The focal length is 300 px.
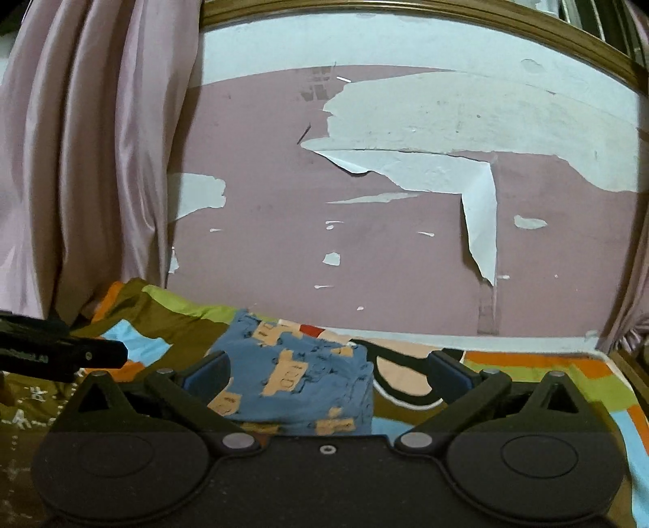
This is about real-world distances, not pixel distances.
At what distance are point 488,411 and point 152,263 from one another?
609 mm

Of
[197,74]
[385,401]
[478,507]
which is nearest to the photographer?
[478,507]

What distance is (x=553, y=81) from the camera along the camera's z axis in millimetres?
320

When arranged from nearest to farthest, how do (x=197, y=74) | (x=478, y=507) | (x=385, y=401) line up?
(x=478, y=507)
(x=385, y=401)
(x=197, y=74)

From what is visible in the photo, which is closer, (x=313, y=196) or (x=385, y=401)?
(x=385, y=401)

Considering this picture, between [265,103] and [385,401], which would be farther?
[265,103]

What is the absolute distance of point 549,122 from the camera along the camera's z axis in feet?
1.146

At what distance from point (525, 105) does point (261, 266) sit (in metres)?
0.530

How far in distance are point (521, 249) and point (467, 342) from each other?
0.185 meters

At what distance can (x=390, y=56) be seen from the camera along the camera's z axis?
1.222 ft

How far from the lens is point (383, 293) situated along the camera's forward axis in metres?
0.503

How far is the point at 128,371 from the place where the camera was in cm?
35.6

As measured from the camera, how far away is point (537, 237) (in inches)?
16.45

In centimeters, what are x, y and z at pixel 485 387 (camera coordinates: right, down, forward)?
(4.6, 3.2, 7.6)

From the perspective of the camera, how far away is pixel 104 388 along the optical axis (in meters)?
0.066

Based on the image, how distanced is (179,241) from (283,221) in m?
0.223

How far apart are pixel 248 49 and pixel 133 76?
216 mm

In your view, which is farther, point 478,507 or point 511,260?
point 511,260

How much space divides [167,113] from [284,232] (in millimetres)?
294

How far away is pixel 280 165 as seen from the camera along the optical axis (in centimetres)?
46.5

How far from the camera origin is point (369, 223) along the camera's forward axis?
470 millimetres

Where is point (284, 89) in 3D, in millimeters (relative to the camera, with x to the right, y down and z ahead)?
(-70, -302, 420)

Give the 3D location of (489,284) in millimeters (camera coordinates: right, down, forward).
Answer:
(270, 11, 462)
